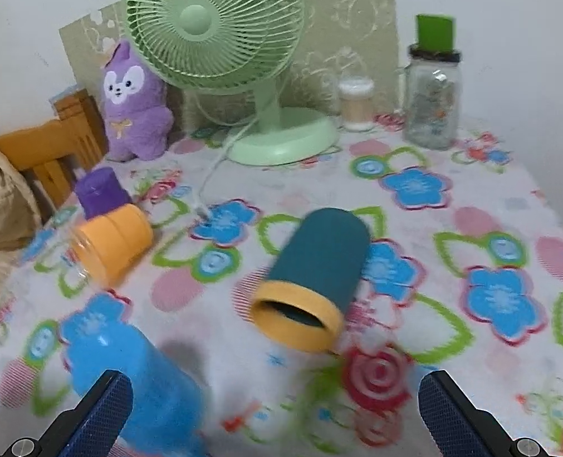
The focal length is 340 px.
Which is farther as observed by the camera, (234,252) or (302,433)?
(234,252)

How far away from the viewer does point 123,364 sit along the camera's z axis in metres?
0.155

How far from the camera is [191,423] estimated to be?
0.622 feet

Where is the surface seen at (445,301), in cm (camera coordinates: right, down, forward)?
(13.2, 5.5, 24.8)

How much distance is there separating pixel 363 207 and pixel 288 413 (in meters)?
0.226

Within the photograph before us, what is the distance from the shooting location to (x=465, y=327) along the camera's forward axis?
0.227 m

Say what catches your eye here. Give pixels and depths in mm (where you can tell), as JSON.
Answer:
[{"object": "blue plastic cup", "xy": [145, 385], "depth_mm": 154}, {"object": "flower-print tablecloth", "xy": [474, 396]}, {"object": "orange plastic cup", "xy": [112, 243], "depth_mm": 299}, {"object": "purple cup", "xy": [101, 193], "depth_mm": 339}]

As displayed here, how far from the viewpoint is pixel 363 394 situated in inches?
7.94

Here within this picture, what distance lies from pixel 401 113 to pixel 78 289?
21.57 inches

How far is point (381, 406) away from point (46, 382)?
0.285m

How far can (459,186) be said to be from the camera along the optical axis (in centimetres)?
36.6

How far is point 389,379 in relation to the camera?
0.680ft

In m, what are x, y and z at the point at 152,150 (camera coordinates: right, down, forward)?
(-0.212, -0.135, 0.534)

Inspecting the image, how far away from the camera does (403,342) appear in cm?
22.7

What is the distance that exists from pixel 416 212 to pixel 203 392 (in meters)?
0.265

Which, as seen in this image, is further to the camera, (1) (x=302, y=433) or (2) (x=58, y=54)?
(2) (x=58, y=54)

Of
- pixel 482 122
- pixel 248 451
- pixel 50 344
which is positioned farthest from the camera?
pixel 482 122

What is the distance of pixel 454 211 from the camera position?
1.088 feet
